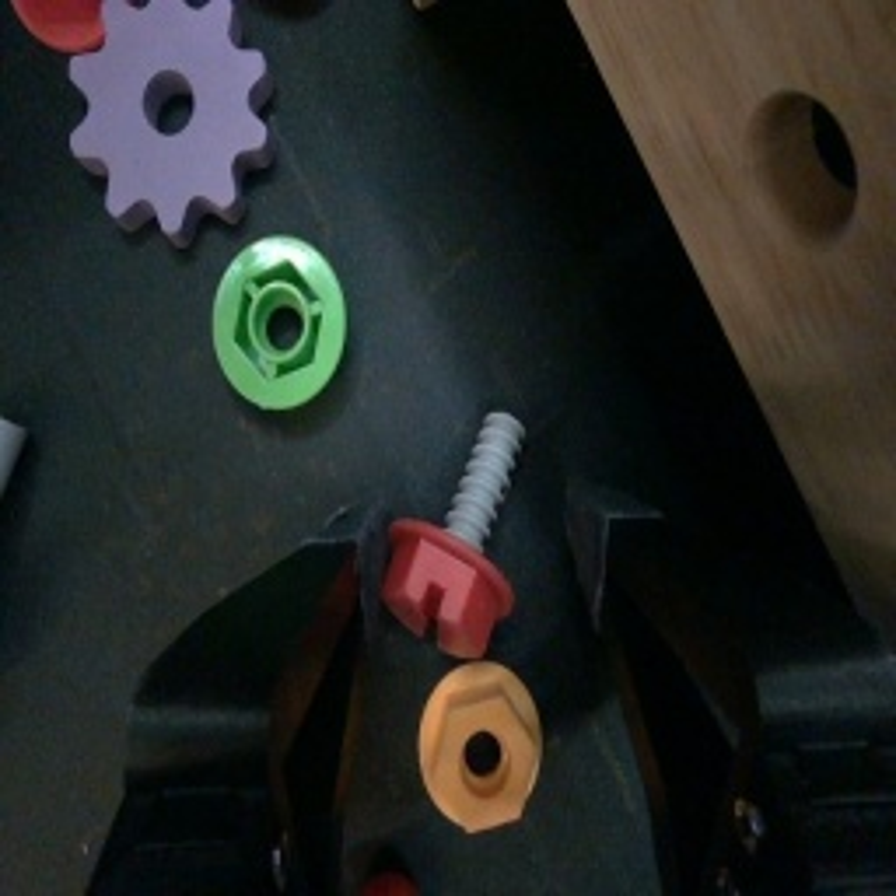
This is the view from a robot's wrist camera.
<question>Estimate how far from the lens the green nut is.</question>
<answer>139 millimeters.</answer>
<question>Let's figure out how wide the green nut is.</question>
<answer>31 millimeters.</answer>
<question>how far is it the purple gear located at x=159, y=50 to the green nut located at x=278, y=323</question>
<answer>60 millimeters.</answer>
